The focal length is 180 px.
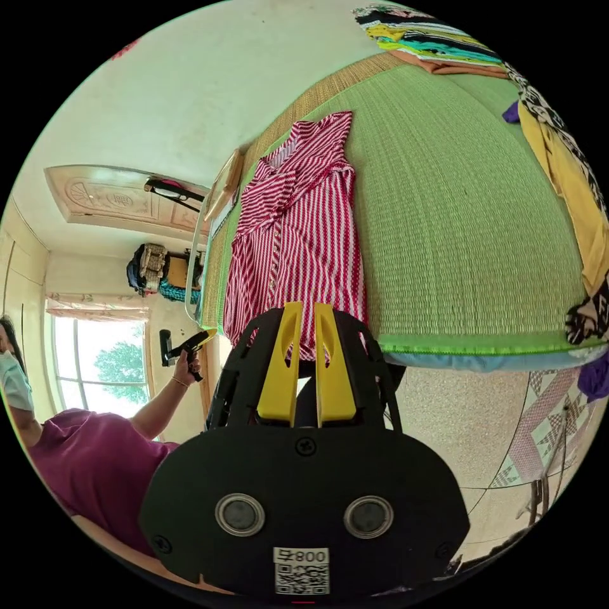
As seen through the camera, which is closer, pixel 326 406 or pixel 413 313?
pixel 326 406

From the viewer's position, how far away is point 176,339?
8.373ft

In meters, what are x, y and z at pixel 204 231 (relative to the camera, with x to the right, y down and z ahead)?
(-1.130, -0.906, 1.729)

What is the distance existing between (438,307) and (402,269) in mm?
69

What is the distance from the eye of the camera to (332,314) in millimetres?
106

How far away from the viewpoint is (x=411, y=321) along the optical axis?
19.6 centimetres

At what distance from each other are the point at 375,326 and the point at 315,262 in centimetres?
16.3

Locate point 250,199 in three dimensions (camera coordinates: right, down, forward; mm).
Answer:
(-203, -424, 584)

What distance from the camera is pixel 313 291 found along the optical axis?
32.0 centimetres

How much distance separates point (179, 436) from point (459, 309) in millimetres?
3914

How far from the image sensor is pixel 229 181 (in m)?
0.68

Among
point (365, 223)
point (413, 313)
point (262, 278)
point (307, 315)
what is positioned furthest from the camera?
point (262, 278)

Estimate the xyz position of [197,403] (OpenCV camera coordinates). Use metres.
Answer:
(-1.921, 1.681, 2.634)

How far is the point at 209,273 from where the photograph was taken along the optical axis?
0.89 meters

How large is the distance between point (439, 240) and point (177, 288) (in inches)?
104.37

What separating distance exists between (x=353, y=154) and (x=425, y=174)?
0.551 ft

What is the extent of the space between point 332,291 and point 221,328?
535mm

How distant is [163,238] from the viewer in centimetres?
163.6

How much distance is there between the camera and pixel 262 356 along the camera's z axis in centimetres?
8.0

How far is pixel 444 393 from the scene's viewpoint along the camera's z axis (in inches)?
20.97

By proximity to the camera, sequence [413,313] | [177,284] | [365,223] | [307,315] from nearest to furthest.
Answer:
[413,313] < [365,223] < [307,315] < [177,284]

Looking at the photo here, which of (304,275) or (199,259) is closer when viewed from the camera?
(304,275)

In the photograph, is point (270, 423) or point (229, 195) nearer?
point (270, 423)
